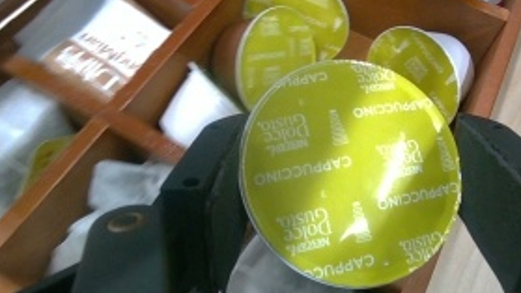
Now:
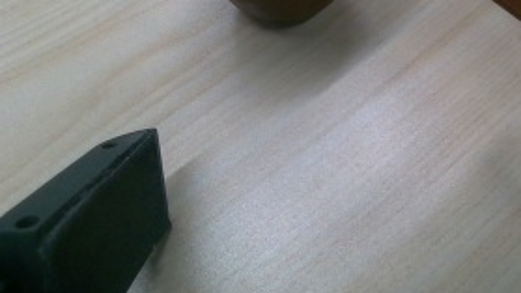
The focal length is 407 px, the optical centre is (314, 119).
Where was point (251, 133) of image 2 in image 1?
out of view
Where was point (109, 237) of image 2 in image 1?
on the gripper
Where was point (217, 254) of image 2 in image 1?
out of view
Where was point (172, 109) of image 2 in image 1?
out of view
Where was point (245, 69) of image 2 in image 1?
out of view
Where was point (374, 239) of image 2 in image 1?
out of view
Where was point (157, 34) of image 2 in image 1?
out of view
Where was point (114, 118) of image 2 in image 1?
out of view
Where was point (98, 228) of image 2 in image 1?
on the gripper
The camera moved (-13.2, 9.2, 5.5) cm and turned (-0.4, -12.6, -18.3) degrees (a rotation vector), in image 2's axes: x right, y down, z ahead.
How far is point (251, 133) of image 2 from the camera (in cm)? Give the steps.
Same point in image 1: out of view, so can't triangulate
Depth by eye ≈ 11.0 cm
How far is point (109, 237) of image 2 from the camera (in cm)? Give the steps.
Same point in image 1: it moves with the camera, so can't triangulate
Depth by eye ≈ 6.7 cm
